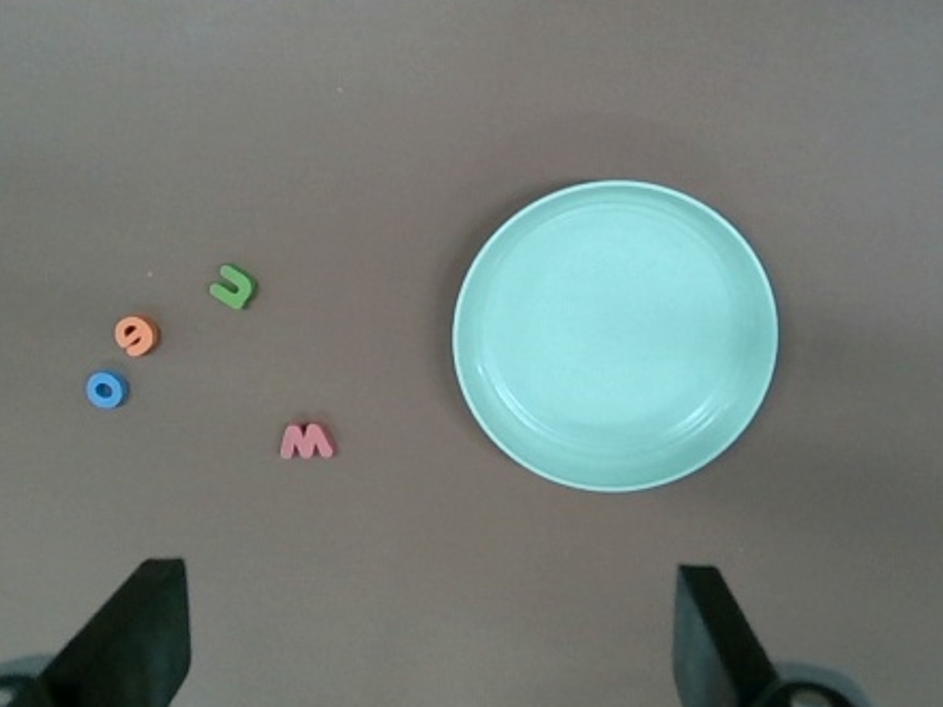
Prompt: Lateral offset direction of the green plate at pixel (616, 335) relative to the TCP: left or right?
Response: right

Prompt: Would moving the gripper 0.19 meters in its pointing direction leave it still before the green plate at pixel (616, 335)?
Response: yes

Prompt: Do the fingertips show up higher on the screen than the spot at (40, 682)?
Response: yes

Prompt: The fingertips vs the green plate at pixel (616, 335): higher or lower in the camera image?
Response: lower

